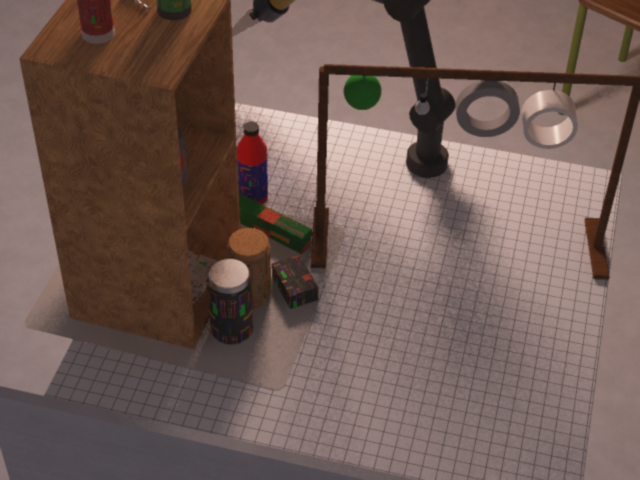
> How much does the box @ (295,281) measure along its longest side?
0.10 m
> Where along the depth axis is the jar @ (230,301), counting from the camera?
2.17 m
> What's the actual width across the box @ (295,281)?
0.06 m
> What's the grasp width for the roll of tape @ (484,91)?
0.11 m
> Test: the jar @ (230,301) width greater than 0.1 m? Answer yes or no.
No
